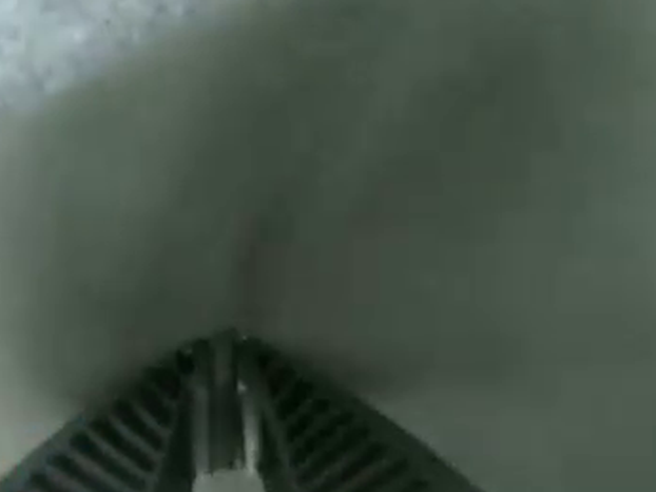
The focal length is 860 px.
Please tell me the depth of the point at (626, 282) as seen from the camera. Answer: 0.115 m.
I'm checking: the olive shirt located at (478, 137) further than 0.08 m from the camera? Answer: Yep.
How far is the point at (40, 109) from me, looking through this camera? Answer: 0.112 m.
distance camera the point at (386, 386) Answer: 0.121 m.
